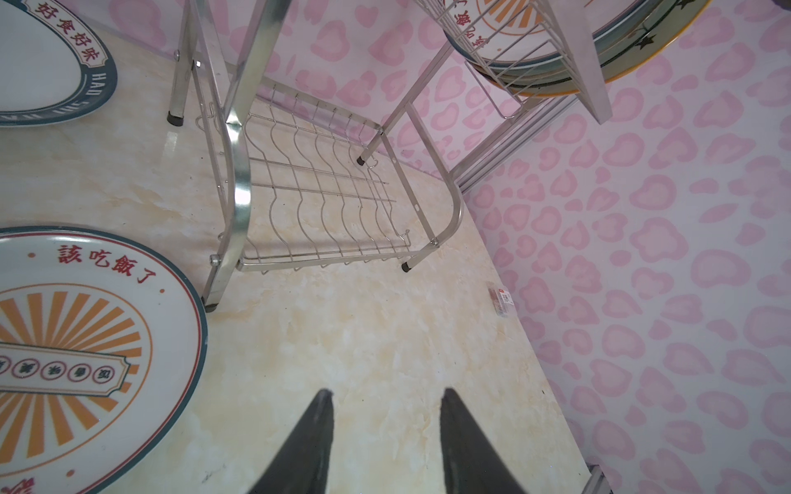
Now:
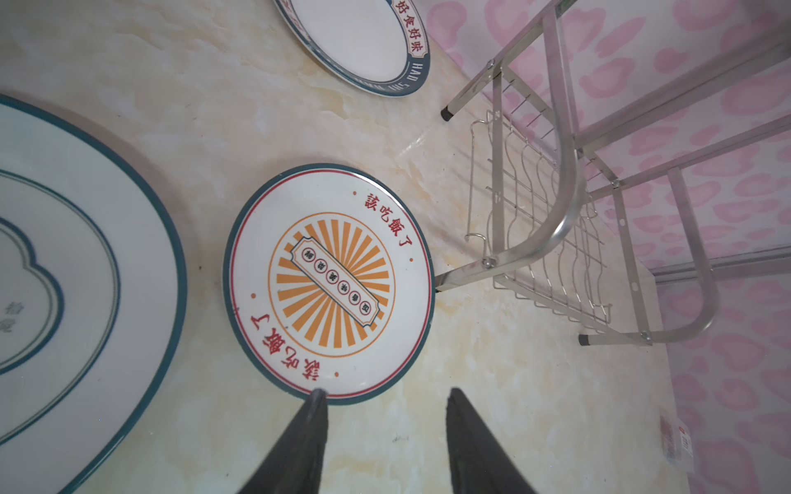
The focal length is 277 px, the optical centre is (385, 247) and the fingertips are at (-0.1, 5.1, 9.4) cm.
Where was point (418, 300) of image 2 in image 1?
[186, 327]
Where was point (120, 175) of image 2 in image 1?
out of view
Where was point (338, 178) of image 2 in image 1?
out of view
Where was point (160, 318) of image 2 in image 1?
out of view
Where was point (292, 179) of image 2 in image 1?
out of view
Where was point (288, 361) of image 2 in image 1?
out of view
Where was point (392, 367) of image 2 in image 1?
[165, 414]
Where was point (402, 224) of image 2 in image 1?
[132, 259]
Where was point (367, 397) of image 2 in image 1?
[128, 468]
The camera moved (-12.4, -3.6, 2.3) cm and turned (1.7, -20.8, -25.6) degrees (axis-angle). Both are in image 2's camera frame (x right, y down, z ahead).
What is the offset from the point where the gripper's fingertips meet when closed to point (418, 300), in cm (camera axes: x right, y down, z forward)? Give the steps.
Match in image 1: (186, 327)
Lens distortion: small
Corrected for the turn = (186, 327) rotated by (-1.7, 20.8, 25.6) degrees = (295, 263)
Parallax in x = 295 - 418 = -123 px
Pixels from centre = 295 - 385 = -90 px
Depth = (focal length * move right - pixels from centre * move ahead) / parallax = (277 * (-12.4) - (-90) * 2.3) / (-123) = (-3434.8 - (-207)) / (-123) = -3227.8 / (-123) = 26.2 cm
Right of the camera ~ 3.2 cm
Down from the camera ~ 4.7 cm
From the fingertips = (right, down, depth) - fingertips = (3.2, 4.7, 26.2) - (-0.1, 5.1, 9.4) = (3.3, -0.4, 16.8) cm
Would the fingertips close on that exact spot? no
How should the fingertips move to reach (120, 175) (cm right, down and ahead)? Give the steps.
Match in image 1: out of view, so can't triangulate
Depth ~ 16.0 cm
Right of the camera ~ -15.3 cm
Down from the camera ~ -3.9 cm
From the fingertips = (right, down, depth) - fingertips = (-15.3, -3.9, 16.0) - (-0.1, 5.1, 9.4) = (-15.2, -9.0, 6.6) cm
Would the fingertips close on that exact spot? no
